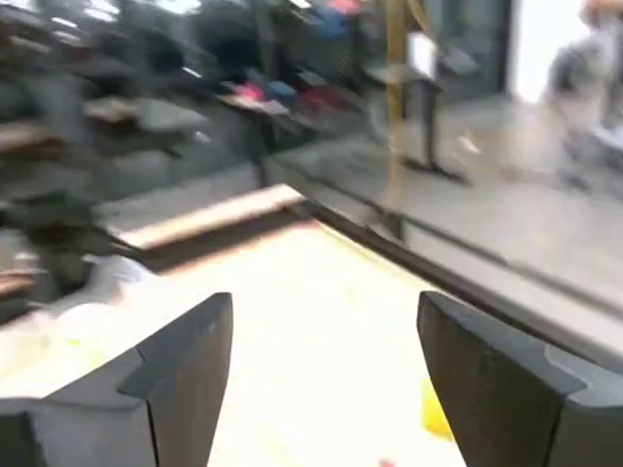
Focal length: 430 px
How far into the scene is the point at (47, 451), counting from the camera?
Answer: 0.04 meters.
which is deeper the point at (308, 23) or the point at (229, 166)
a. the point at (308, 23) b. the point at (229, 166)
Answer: b.
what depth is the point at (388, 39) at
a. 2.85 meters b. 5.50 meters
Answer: a.
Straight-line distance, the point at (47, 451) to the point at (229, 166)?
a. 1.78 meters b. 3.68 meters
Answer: b.
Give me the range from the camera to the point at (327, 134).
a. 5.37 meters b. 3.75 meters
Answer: b.
